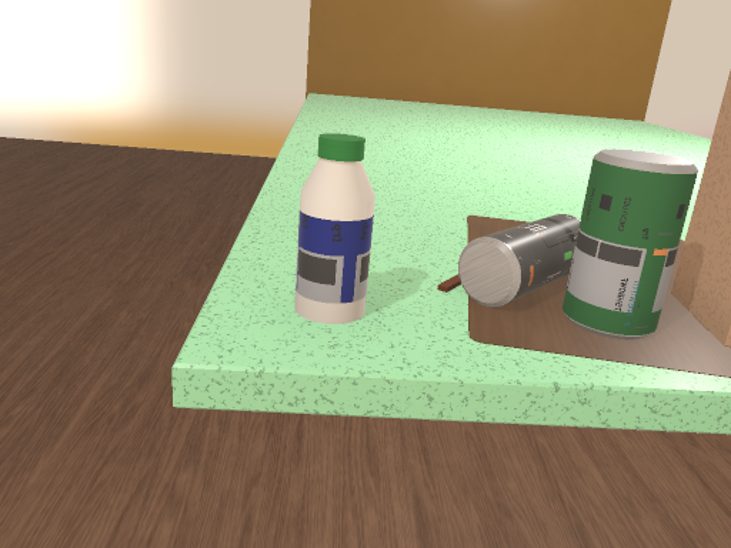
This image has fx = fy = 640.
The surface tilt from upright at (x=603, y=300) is 0°.
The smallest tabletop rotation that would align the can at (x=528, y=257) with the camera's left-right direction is 48°.
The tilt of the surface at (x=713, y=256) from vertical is 0°.
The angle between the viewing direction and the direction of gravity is 70°.
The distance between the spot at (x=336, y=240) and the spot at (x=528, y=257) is 0.149 metres.
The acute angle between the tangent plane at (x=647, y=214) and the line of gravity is 0°.
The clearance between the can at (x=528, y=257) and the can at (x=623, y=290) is 0.017 metres.
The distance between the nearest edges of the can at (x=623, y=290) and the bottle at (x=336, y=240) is 0.147 metres.
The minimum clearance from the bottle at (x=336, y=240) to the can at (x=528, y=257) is 0.078 metres.
